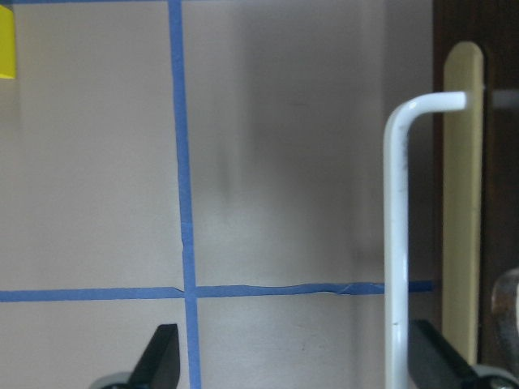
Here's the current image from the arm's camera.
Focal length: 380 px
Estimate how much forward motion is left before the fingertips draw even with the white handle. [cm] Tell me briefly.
Approximately 1.2 cm.

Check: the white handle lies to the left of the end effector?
no

